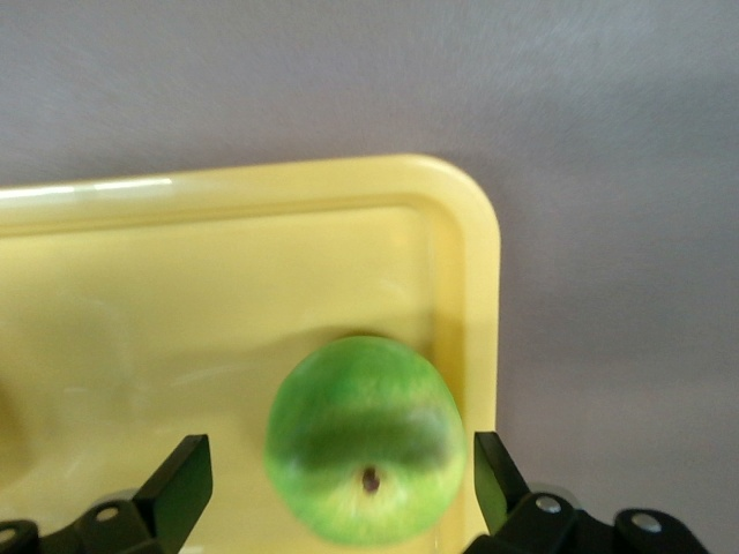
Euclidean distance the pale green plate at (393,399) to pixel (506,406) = not in frame
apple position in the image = (366,454)
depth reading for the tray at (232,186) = 16.6 cm
